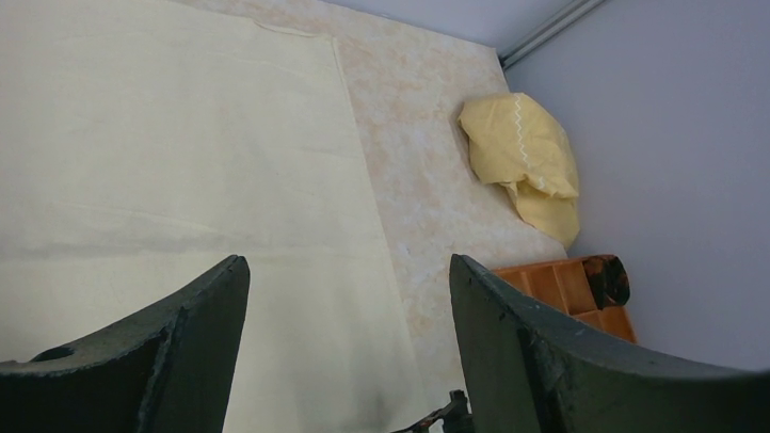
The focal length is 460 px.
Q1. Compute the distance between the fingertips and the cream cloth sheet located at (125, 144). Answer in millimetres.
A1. 392 millimeters

